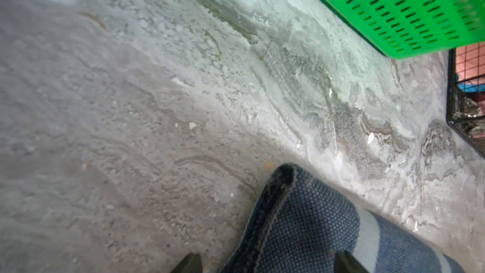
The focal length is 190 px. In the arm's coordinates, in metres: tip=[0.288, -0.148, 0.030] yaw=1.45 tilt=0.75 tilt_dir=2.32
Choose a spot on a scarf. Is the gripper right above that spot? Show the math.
Scarf: pixel (309, 241)
Spot straight below the gripper: (268, 258)
Error right in the image ~ 0.021 m
Error up in the image ~ 0.006 m
Image right, in the arm's axes = (cos(yaw), sin(yaw)) = (cos(1.45), sin(1.45)) = (0.121, 0.993)
Image up, in the arm's axes = (-sin(yaw), cos(yaw)) = (-0.993, 0.121)
Move = error right * image right + error up * image up = 0.021 * (0.121, 0.993) + 0.006 * (-0.993, 0.121) = (-0.003, 0.022) m
Target = tip + move = (0.288, -0.148) + (-0.003, 0.022) = (0.285, -0.126) m
Length of the move = sqrt((-0.003)**2 + 0.022**2) = 0.022 m
Lined up (within 0.02 m)? 0.022 >= 0.02, so no
